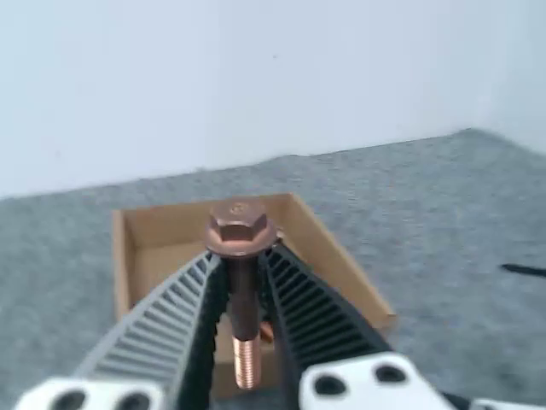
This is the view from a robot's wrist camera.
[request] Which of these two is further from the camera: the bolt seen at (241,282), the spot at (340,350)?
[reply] bolt seen at (241,282)
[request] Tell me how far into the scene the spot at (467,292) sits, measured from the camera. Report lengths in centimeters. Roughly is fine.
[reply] 30
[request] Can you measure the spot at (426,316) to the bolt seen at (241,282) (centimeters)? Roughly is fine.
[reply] 21
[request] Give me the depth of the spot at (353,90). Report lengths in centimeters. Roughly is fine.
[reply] 52
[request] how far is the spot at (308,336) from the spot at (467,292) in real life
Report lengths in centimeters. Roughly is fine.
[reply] 26
